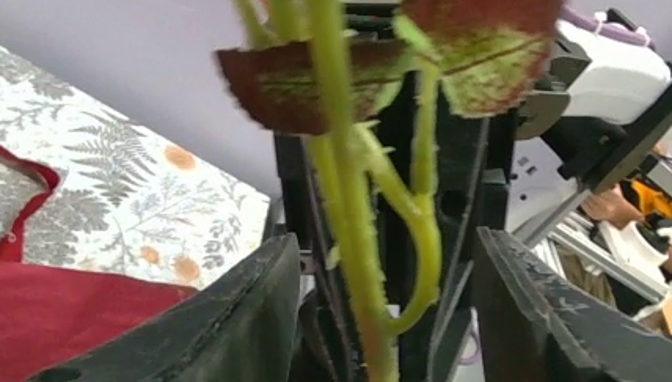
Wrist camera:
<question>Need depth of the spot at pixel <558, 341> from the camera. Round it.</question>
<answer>8 cm</answer>
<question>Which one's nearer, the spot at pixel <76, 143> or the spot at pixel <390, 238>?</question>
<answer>the spot at pixel <390, 238></answer>
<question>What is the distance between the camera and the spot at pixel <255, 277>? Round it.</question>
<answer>11 cm</answer>
